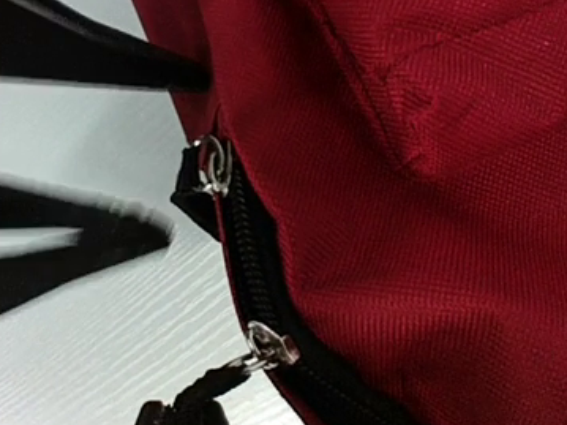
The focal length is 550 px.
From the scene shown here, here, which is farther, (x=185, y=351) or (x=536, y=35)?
(x=185, y=351)

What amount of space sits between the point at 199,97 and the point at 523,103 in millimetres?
79

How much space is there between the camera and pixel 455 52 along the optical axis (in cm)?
10.2

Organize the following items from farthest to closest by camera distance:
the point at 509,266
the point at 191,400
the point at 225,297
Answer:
the point at 225,297
the point at 509,266
the point at 191,400

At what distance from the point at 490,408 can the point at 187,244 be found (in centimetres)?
12.6

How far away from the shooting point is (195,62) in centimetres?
13.5

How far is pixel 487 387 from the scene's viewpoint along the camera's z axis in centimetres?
10.7

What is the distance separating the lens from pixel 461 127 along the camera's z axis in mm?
109

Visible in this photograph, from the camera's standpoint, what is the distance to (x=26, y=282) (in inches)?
4.88

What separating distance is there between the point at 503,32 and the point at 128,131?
0.511ft

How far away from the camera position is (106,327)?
20.8cm

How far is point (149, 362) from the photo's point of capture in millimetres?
199

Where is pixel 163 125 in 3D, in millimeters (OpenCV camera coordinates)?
(-47, -34, 207)

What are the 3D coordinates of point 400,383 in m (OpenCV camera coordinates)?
(0.025, 0.035, 0.109)

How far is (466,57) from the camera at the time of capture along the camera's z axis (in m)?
0.10

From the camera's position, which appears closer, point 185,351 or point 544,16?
point 544,16

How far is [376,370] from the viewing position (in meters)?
0.11

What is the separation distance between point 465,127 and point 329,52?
3.6cm

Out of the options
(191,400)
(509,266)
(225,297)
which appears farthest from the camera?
(225,297)

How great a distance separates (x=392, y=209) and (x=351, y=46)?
0.04m

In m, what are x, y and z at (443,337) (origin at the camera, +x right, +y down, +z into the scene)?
(0.033, 0.026, 0.107)

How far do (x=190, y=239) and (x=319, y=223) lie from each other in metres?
0.10

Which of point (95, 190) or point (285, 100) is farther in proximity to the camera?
point (95, 190)
